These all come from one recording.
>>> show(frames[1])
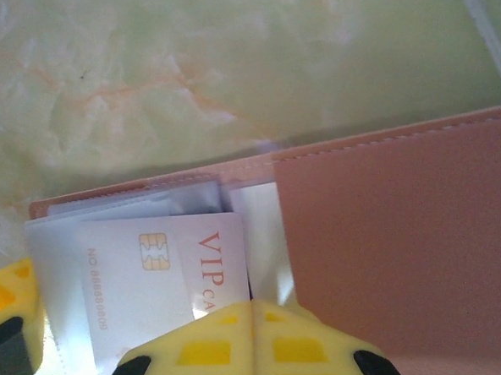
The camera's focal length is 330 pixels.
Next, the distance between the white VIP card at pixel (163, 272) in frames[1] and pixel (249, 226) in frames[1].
distance from the white VIP card at pixel (163, 272) in frames[1] to pixel (249, 226) in frames[1] is roughly 3 centimeters
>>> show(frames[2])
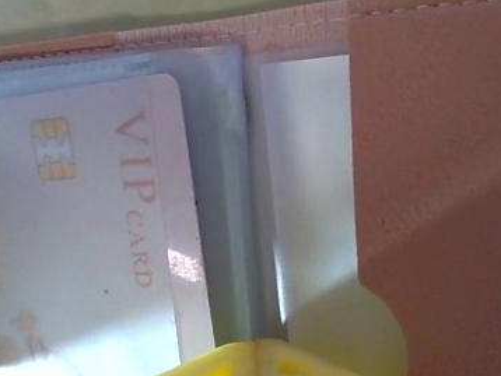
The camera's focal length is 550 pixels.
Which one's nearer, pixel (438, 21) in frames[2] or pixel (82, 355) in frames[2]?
Between pixel (82, 355) in frames[2] and pixel (438, 21) in frames[2], the nearer to the camera turns out to be pixel (438, 21) in frames[2].
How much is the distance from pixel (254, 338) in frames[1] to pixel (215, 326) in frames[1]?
From pixel (254, 338) in frames[1] to pixel (215, 326) in frames[1] it is 1 centimeter.
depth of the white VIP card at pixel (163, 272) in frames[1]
The camera is separated from the white VIP card at pixel (163, 272) in frames[1] by 10 centimeters.
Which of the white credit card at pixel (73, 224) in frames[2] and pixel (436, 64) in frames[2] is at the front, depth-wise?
Between the white credit card at pixel (73, 224) in frames[2] and pixel (436, 64) in frames[2], the one more in the foreground is pixel (436, 64) in frames[2].
